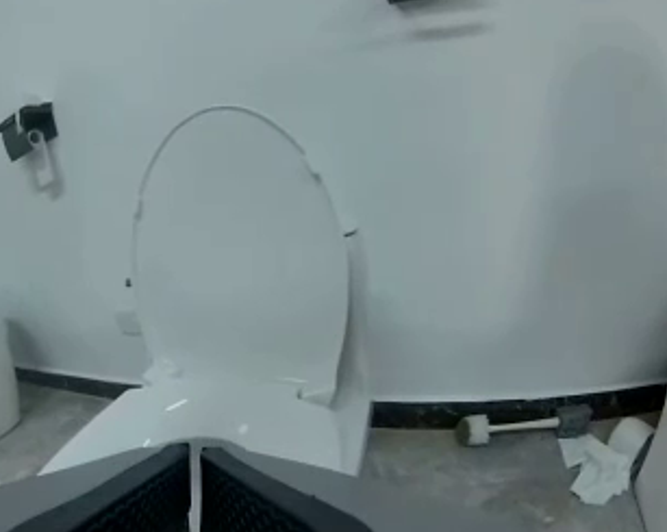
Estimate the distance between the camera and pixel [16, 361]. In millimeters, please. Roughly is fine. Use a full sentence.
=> The distance from the camera to pixel [16, 361] comes out to 1017mm.
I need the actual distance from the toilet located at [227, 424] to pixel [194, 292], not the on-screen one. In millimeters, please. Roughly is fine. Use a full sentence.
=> A string stretched from the toilet located at [227, 424] to pixel [194, 292] would measure 213mm.
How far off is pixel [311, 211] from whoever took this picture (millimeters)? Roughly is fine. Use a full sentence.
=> Looking through the camera, pixel [311, 211] is about 443mm away.
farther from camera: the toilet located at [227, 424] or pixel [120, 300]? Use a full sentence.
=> Of the pair the toilet located at [227, 424] and pixel [120, 300], the one farther out is pixel [120, 300].
